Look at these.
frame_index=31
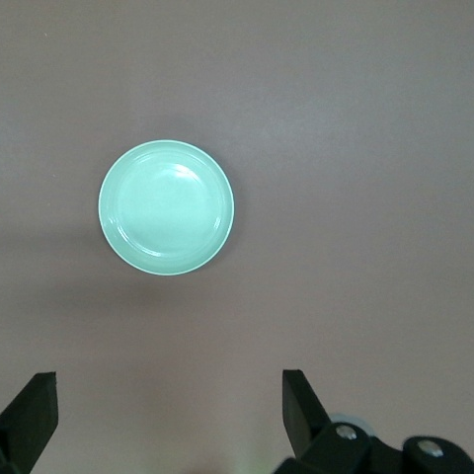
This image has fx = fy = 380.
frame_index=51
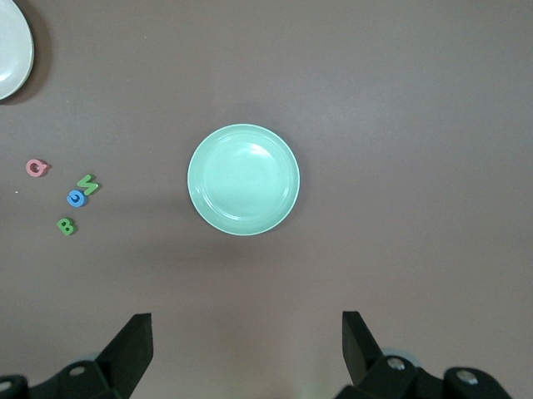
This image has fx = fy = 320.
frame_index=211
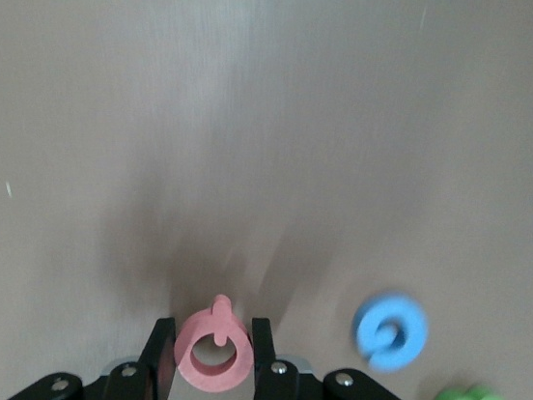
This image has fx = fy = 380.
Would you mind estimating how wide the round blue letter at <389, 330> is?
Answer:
3.4 cm.
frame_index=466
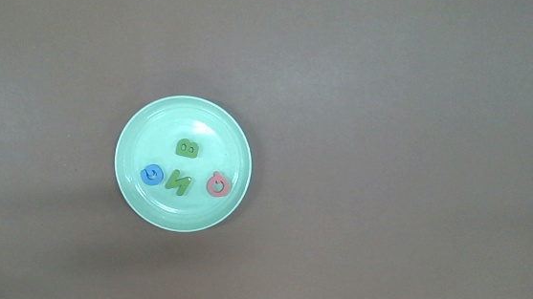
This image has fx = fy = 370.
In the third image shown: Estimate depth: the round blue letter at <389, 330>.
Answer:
17.2 cm.
